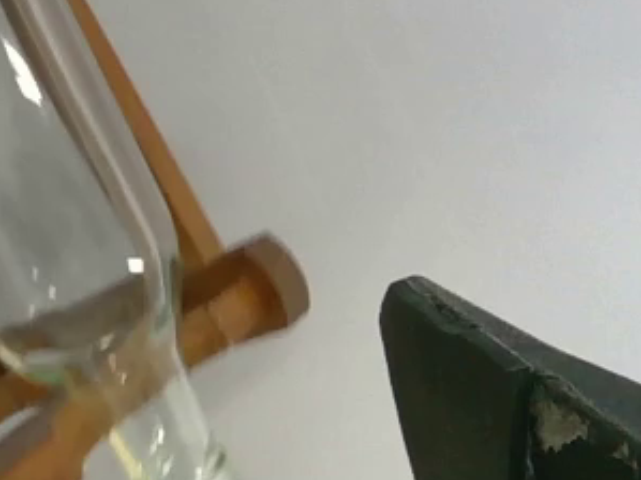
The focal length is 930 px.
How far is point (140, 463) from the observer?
25.5 centimetres

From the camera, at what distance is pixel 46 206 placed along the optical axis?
23.3 cm

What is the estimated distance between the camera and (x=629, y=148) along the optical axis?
1.028ft

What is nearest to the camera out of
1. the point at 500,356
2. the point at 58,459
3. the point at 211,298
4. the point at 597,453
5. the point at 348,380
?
the point at 597,453

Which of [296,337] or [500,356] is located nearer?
[500,356]

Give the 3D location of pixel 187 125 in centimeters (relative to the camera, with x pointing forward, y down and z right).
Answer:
(39.4, -4.9, -5.7)

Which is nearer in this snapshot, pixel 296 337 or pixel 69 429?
pixel 69 429

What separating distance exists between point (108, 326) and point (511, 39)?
0.167 meters

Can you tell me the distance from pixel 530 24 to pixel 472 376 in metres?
0.220

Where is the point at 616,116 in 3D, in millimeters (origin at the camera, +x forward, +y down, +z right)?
(313, -39, 89)

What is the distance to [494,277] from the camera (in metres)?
0.347

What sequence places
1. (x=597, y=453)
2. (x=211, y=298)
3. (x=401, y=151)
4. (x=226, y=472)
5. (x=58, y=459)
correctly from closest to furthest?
(x=597, y=453)
(x=58, y=459)
(x=226, y=472)
(x=211, y=298)
(x=401, y=151)

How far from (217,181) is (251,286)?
0.109 m

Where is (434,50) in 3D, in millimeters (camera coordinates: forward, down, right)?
(335, -66, 37)

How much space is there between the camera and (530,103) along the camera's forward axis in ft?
1.064

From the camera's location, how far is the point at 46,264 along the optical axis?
234 millimetres

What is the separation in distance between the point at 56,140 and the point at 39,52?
24 mm

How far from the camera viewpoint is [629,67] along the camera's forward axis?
1.008 ft

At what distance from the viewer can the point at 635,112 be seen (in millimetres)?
310

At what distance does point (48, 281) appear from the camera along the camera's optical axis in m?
0.234

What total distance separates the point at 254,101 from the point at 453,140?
8.3 centimetres

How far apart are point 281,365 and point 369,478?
0.058 meters
